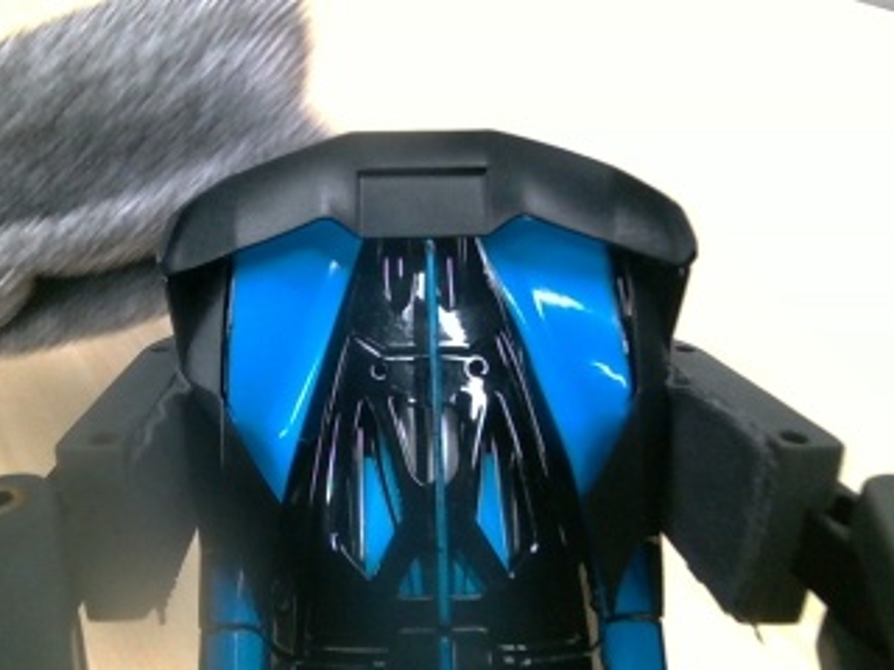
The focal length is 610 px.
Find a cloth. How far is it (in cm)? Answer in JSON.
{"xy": [82, 127], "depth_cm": 13.6}
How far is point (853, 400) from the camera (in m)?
0.189
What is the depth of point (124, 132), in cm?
13.9
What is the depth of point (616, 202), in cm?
7.2
